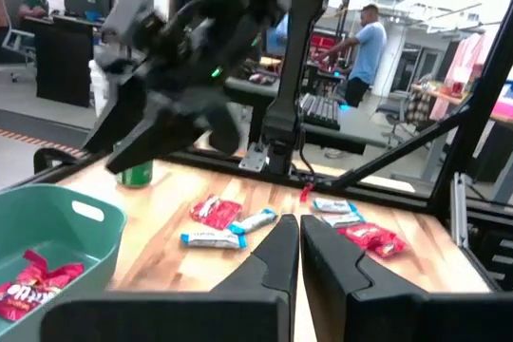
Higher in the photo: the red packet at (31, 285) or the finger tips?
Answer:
The finger tips
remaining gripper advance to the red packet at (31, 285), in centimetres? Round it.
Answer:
Roughly 15 cm
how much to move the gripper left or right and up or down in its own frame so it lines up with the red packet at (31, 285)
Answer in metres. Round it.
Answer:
0.25 m left / 0.15 m down
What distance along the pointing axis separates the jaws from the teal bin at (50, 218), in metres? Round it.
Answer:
Roughly 0.23 m
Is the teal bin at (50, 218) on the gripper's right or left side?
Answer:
Left
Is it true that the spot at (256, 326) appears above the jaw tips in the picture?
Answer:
No
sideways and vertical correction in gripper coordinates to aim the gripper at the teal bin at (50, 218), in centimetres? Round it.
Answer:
28 cm left / 12 cm down
